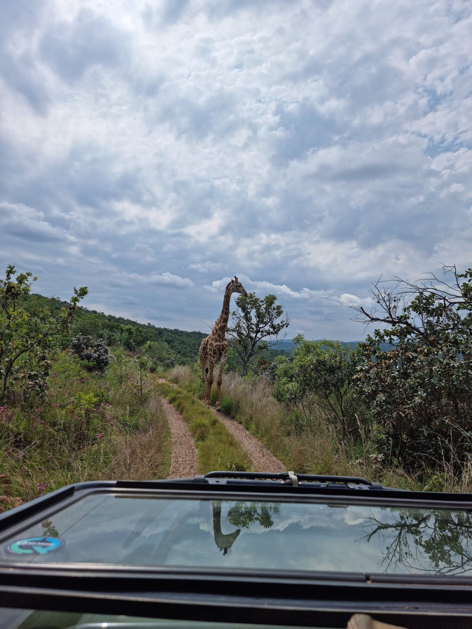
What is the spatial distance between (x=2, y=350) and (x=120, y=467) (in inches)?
121

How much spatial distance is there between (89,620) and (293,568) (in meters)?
0.61

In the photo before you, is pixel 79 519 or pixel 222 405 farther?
pixel 222 405

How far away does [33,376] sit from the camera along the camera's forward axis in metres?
6.21

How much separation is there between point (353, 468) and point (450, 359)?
2116mm

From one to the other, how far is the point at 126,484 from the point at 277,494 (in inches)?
25.6

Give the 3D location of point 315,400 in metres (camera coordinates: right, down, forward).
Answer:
(1.86, 2.00, 8.93)

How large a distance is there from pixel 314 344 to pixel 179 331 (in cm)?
4121

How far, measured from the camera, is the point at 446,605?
3.03ft

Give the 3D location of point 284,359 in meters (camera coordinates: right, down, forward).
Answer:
(1.68, 1.58, 13.30)

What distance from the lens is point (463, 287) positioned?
5.94 metres

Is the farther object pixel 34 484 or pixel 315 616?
pixel 34 484

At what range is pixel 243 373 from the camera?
1684 cm

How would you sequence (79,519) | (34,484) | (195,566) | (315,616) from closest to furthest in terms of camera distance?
1. (315,616)
2. (195,566)
3. (79,519)
4. (34,484)

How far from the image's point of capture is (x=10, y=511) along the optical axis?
1.25m

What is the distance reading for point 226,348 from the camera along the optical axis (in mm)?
12539

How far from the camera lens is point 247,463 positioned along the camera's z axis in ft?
20.8

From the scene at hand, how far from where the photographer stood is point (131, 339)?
80.8 feet

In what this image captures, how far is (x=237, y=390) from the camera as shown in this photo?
11828 millimetres

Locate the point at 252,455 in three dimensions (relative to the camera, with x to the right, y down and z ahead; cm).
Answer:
(32, 263, 715)

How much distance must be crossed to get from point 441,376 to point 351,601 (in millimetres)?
5255

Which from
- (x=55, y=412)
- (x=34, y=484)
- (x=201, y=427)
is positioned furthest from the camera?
(x=201, y=427)

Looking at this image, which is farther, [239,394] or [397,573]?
[239,394]
